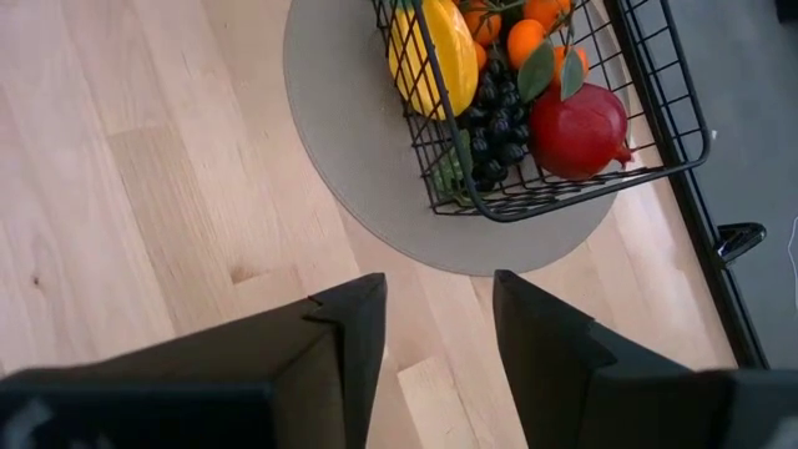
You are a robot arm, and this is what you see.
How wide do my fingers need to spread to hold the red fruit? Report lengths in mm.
78 millimeters
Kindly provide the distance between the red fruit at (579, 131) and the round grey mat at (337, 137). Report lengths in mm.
201 millimeters
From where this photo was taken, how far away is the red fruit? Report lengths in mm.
328 millimeters
